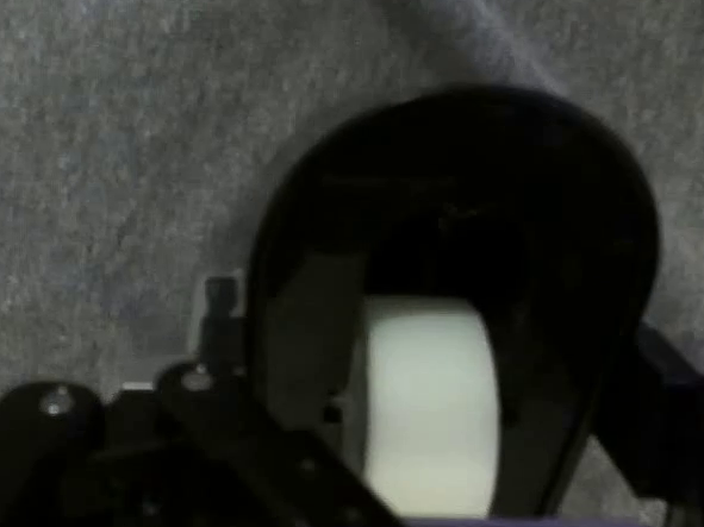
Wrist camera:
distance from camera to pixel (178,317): 0.22 m
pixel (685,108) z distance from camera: 0.21 m
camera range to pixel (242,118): 0.21 m
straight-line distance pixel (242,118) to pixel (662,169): 0.10 m
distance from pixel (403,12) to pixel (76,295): 0.10 m
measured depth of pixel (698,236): 0.22 m
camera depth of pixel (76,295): 0.21 m
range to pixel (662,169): 0.22 m
